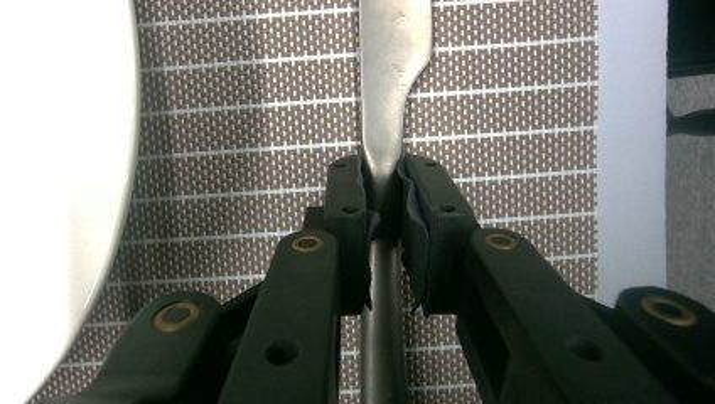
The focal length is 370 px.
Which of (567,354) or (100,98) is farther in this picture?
(100,98)

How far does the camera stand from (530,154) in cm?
11.2

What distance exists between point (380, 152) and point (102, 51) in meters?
0.07

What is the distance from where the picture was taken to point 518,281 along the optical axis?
6.3 cm

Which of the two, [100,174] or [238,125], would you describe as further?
[238,125]

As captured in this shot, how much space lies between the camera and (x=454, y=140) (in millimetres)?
111

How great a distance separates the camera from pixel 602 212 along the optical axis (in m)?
0.11

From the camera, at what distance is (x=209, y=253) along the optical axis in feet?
0.38

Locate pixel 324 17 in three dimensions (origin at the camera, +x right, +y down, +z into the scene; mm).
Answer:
(-10, -55, 108)

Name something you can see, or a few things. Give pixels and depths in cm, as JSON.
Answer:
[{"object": "knife", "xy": [392, 86], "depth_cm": 10.5}]

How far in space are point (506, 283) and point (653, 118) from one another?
0.09 meters

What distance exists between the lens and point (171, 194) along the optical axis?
113 millimetres

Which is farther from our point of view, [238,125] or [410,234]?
[238,125]

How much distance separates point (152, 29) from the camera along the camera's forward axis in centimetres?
10.9

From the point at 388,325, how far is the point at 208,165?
0.07m

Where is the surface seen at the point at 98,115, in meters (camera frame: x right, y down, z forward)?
(-0.062, -0.021, 0.087)

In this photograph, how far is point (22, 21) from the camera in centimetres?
9.8

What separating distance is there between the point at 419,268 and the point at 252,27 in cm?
8.5
